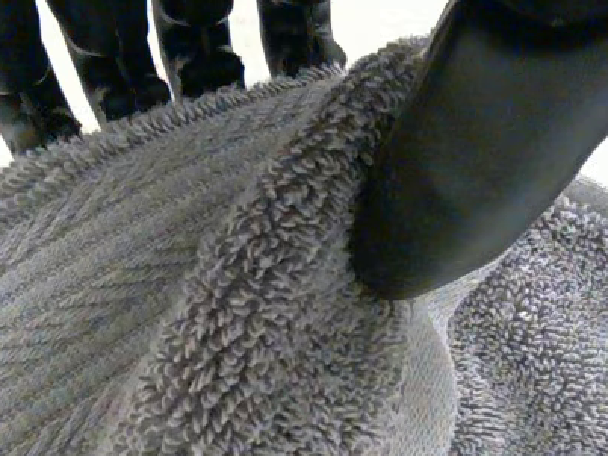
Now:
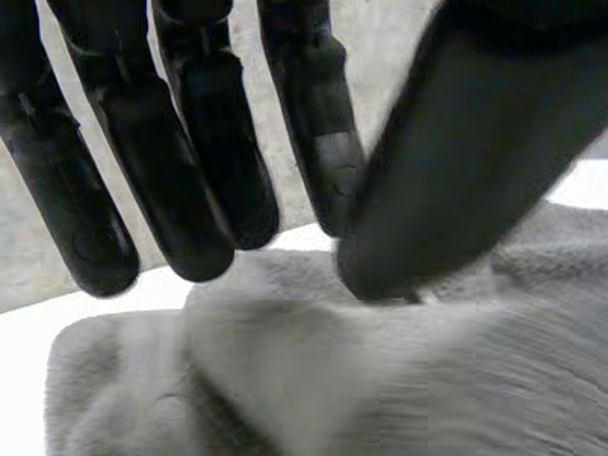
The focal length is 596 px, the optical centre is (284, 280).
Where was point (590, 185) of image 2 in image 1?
out of view
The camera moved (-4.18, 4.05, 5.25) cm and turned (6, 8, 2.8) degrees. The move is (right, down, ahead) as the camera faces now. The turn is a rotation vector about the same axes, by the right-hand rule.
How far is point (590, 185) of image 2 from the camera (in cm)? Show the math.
In image 1: out of view, so can't triangulate
Depth by eye ~ 70.0 cm
